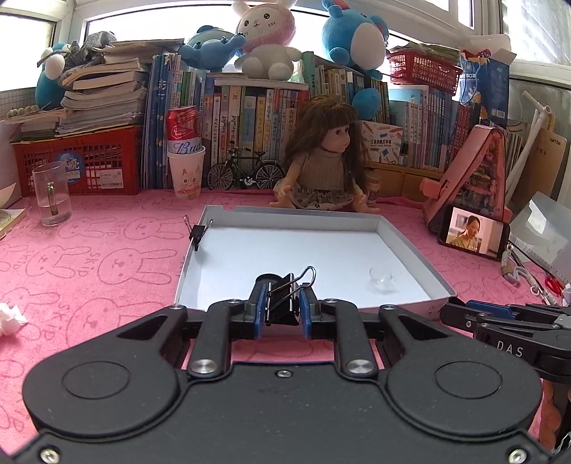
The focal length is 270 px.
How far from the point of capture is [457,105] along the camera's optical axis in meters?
0.607

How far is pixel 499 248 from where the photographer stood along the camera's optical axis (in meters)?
0.416

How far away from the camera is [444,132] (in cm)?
64.6

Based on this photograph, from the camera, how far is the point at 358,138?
1.729ft

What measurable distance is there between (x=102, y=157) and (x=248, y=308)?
565 mm

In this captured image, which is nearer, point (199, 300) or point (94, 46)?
point (199, 300)

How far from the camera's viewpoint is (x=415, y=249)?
35.5 cm

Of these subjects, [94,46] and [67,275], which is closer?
[67,275]

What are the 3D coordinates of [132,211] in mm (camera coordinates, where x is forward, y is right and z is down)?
(441, -285, -26)

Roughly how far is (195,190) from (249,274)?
0.914ft

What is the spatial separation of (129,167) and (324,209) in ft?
1.397

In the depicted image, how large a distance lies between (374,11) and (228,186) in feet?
2.315

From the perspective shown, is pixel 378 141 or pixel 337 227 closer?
pixel 337 227

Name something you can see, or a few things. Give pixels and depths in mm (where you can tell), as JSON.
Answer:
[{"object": "doll", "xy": [323, 167], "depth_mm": 520}, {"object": "paper cup", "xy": [186, 171], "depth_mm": 486}, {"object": "phone", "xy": [473, 234], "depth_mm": 437}, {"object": "shallow white box", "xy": [285, 250], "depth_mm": 382}, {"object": "red crate", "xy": [78, 162], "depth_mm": 465}, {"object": "black binder clip", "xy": [285, 298]}]

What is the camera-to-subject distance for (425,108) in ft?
1.938

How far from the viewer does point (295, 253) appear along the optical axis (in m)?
0.374

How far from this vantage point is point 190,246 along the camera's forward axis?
300 mm

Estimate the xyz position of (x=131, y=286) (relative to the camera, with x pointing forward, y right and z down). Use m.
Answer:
(0.269, -0.178, 0.071)
